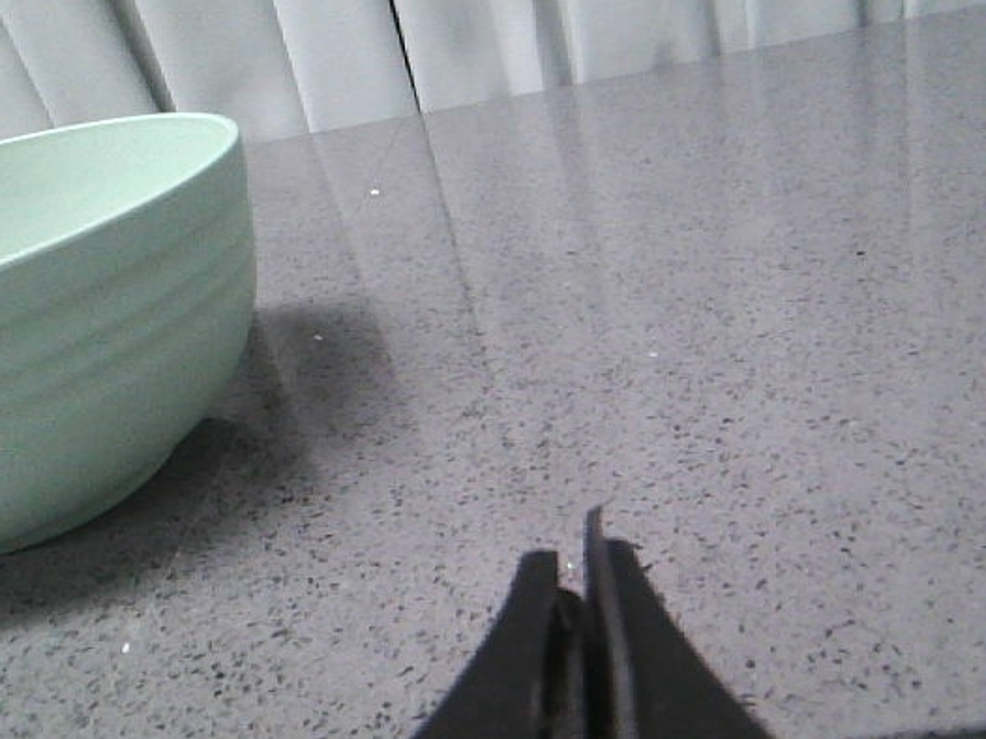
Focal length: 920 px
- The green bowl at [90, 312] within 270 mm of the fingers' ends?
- Yes.
